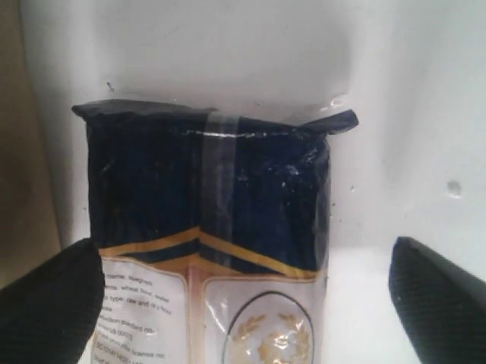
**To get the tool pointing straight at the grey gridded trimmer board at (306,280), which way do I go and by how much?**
no grey gridded trimmer board in this image

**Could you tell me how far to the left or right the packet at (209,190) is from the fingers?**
0.011m to the left

